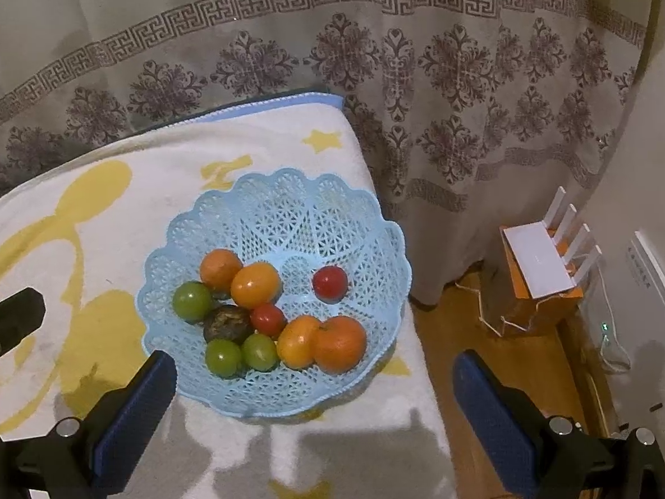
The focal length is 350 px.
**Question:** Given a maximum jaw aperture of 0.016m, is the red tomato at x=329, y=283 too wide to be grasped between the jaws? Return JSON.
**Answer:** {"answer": true}

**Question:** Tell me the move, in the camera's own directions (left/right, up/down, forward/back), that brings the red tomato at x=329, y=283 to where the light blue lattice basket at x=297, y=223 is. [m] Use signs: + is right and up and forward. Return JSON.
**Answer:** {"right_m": -0.027, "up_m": 0.054, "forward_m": 0.047}

